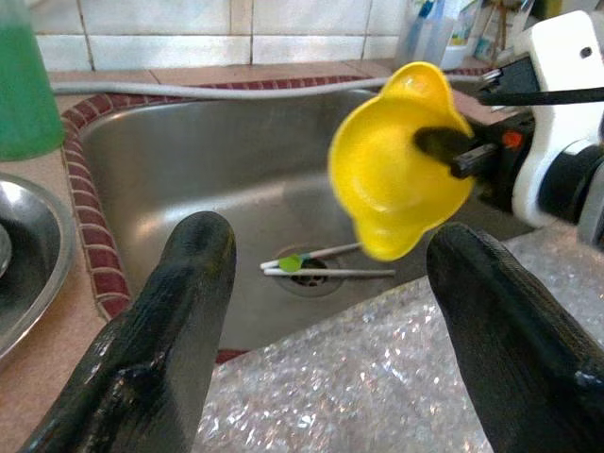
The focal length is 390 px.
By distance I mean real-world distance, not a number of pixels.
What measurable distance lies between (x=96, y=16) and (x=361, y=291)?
1.366 feet

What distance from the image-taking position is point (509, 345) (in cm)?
6.8

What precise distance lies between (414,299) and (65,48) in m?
0.438

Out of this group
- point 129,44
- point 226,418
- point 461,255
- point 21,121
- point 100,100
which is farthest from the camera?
point 129,44

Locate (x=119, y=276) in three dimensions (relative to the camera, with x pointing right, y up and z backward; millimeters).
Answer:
(-99, -28, -203)

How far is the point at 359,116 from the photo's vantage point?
0.921ft

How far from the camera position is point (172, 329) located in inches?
2.41

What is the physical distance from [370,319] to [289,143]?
1.253ft

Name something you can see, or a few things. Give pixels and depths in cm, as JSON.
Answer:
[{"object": "bowl", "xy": [396, 175], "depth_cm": 29.8}]

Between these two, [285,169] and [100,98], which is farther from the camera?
[285,169]

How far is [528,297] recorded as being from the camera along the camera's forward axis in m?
0.068

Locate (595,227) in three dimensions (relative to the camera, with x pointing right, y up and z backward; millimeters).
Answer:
(150, -2, -191)

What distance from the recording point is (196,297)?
69 millimetres

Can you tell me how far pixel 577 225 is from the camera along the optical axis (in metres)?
0.208

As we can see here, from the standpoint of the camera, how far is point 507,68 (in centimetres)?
19.8

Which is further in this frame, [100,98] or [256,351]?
[100,98]

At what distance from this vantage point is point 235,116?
0.447 meters

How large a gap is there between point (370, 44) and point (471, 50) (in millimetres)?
251
